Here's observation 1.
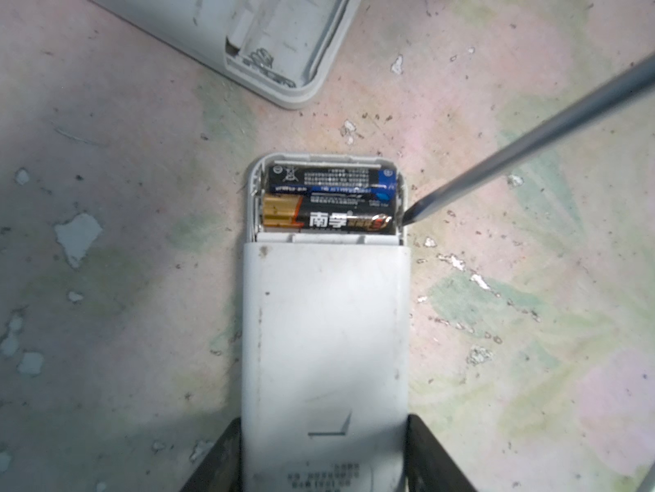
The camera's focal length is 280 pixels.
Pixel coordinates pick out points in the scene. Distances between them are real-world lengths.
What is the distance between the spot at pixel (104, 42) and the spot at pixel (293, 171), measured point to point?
It's about 7.5 cm.
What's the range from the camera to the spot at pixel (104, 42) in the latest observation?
That's 9.6 cm.
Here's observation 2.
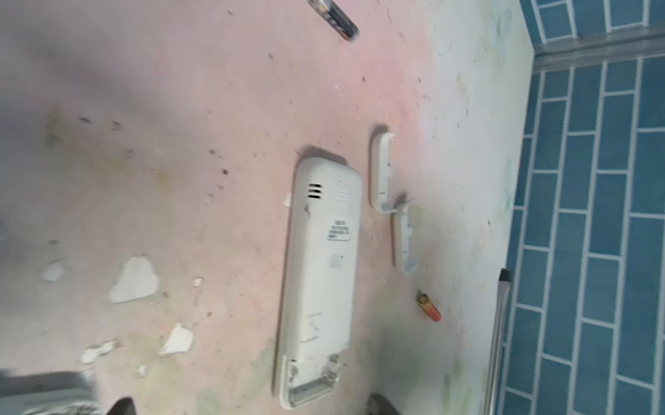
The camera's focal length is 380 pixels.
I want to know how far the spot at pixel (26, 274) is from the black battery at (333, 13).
roughly 20.4 cm
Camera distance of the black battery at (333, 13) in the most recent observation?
I'd estimate 22.9 cm.
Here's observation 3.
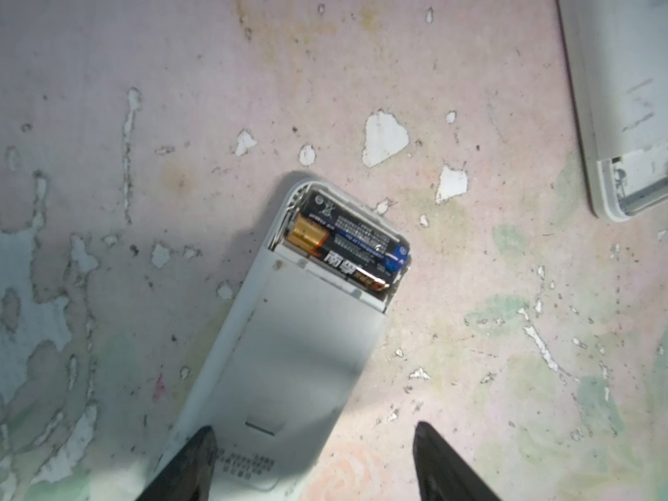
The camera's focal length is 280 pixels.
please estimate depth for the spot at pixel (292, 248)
Maybe 9.6 cm.
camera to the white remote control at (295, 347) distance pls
The camera is 9.5 cm from the white remote control at (295, 347).
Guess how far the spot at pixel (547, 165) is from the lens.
Around 14.0 cm.
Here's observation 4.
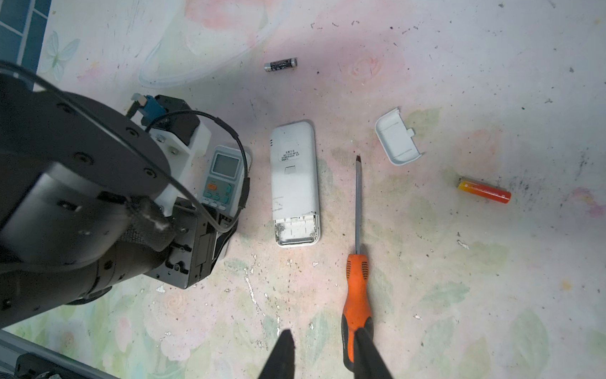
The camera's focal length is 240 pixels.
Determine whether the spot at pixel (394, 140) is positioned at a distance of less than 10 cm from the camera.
Nope.
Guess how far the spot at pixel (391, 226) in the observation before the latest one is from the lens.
Looks like 12.1 cm.
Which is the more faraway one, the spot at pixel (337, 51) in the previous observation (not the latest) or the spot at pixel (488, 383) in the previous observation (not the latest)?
The spot at pixel (488, 383) in the previous observation (not the latest) is farther.
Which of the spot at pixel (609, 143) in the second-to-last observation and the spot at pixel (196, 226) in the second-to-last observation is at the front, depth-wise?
The spot at pixel (196, 226) in the second-to-last observation, I think.
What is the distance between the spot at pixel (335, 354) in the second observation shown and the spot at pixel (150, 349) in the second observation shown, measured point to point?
Estimated: 13.3 cm.
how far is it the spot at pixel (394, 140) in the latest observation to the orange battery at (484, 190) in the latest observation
My estimate is 9.6 cm.
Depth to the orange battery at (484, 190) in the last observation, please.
Depth: 21.1 cm.
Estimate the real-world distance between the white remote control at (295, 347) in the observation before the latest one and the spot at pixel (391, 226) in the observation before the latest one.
approx 6.1 cm
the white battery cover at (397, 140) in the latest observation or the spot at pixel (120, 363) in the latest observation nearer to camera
The white battery cover at (397, 140) in the latest observation is nearer.
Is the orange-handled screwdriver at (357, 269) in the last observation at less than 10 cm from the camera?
Nope.
